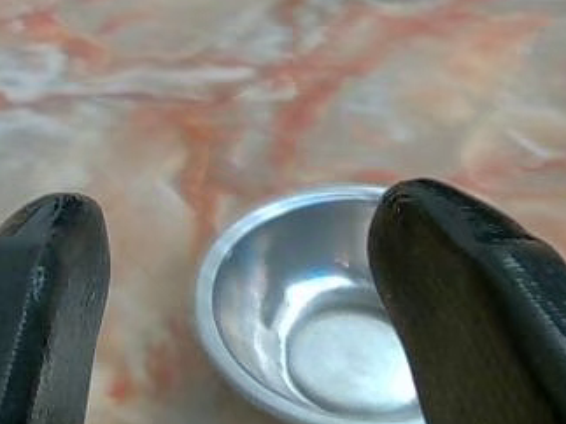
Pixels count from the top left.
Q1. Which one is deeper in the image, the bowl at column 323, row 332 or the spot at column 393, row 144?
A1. Of the two, the spot at column 393, row 144 and the bowl at column 323, row 332, the farther is the spot at column 393, row 144.

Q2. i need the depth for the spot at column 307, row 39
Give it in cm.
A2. Looking through the camera, the spot at column 307, row 39 is about 53.4cm away.

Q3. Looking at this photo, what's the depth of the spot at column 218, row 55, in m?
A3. From where the picture was taken, the spot at column 218, row 55 is about 0.524m away.

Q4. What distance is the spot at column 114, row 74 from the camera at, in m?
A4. The z-distance from the camera to the spot at column 114, row 74 is 0.510m.

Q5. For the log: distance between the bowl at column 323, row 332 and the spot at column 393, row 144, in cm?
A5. Measured in 3D, the distance from the bowl at column 323, row 332 to the spot at column 393, row 144 is 15.5cm.

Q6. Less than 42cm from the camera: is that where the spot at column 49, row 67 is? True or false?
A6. false

